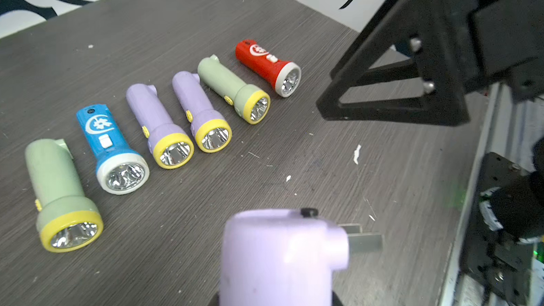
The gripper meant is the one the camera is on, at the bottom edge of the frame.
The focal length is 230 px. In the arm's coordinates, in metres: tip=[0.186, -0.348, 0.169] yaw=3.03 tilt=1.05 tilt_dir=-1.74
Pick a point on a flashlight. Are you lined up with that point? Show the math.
Flashlight: pixel (276, 291)
Where the gripper would land, going straight down: (271, 304)
Offset right in the image ≈ -0.002 m
Offset up in the image ≈ 0.000 m
Image right, in the arm's axes = (cos(yaw), sin(yaw)) = (cos(3.03), sin(3.03)) = (-0.994, 0.111)
Image up, in the arm's axes = (-sin(yaw), cos(yaw)) = (-0.111, -0.994)
Move = offset right × image right + offset up × image up = -0.002 × (-0.994, 0.111) + 0.000 × (-0.111, -0.994) = (0.002, 0.000) m
New position = tip + move = (0.186, -0.348) + (0.002, 0.000) = (0.188, -0.348) m
Distance to move = √(0.002² + 0.000²) = 0.002 m
Lined up (within 0.02 m)? 0.002 < 0.02, so yes
